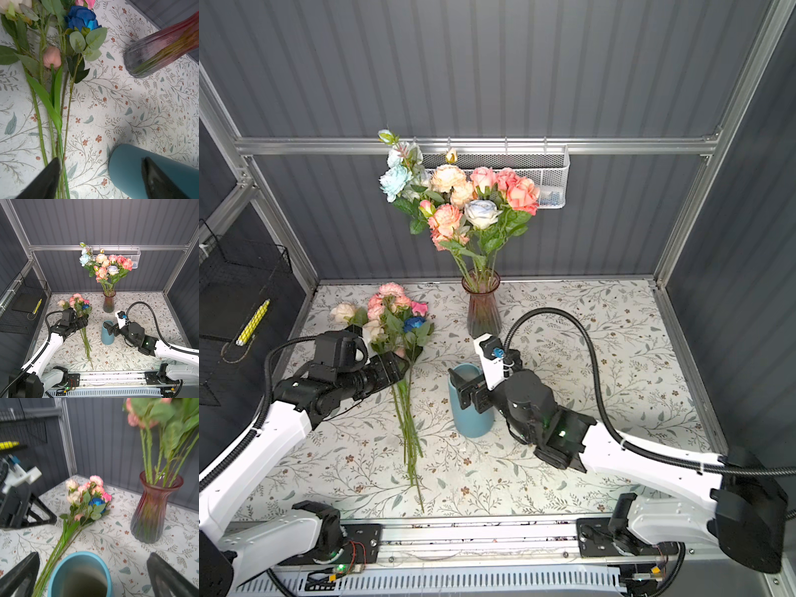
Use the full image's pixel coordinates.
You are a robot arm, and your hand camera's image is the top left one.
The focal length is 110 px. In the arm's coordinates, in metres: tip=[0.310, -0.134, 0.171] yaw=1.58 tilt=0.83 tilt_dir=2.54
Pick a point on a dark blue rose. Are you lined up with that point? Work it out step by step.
Dark blue rose: pixel (81, 17)
Where the gripper would land if lowered vertically: (63, 140)
Error right in the image ≈ 0.010 m
Error up in the image ≈ 0.212 m
Image right, in the arm's axes = (cos(yaw), sin(yaw)) = (cos(1.58), sin(1.58)) = (-0.009, 1.000)
Image up, in the arm's axes = (-sin(yaw), cos(yaw)) = (-1.000, -0.009)
Move = error right · image right + error up · image up = 0.010 · (-0.009, 1.000) + 0.212 · (-1.000, -0.009) = (-0.212, 0.008) m
Target = tip + move = (0.310, -0.134) + (-0.212, 0.008) = (0.098, -0.126) m
Length of the move = √((-0.212)² + 0.008²) = 0.212 m
Lined up (within 0.02 m)? 0.212 ≥ 0.02, so no
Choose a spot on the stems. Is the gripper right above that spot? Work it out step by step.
Stems: pixel (38, 114)
Where the gripper would land if lowered vertically: (63, 140)
Error right in the image ≈ -0.043 m
Error up in the image ≈ 0.043 m
Image right, in the arm's axes = (cos(yaw), sin(yaw)) = (cos(1.58), sin(1.58)) = (-0.009, 1.000)
Image up, in the arm's axes = (-sin(yaw), cos(yaw)) = (-1.000, -0.009)
Move = error right · image right + error up · image up = -0.043 · (-0.009, 1.000) + 0.043 · (-1.000, -0.009) = (-0.043, -0.043) m
Target = tip + move = (0.310, -0.134) + (-0.043, -0.043) = (0.267, -0.177) m
Length of the move = √((-0.043)² + (-0.043)²) = 0.061 m
Lined up (within 0.02 m)? 0.061 ≥ 0.02, so no
